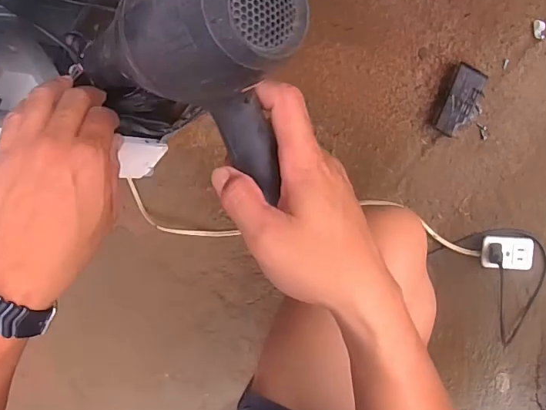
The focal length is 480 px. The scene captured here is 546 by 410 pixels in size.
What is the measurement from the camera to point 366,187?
69.3 cm

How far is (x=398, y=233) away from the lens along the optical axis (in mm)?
512

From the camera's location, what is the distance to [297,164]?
272 mm

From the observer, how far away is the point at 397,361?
266 mm

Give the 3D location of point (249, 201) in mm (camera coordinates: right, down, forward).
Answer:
(-13, -2, 275)

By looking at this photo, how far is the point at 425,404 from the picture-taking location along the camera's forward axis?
0.271m

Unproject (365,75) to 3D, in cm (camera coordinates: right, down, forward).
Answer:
(14.4, -19.0, 68.3)

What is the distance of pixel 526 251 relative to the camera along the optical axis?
23.95 inches

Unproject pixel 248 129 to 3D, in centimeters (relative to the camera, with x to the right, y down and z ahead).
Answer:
(-1.4, -4.5, 28.0)

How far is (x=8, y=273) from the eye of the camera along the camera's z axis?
24.4 centimetres

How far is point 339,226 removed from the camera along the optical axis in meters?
0.266

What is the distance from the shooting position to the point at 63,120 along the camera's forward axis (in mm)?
278
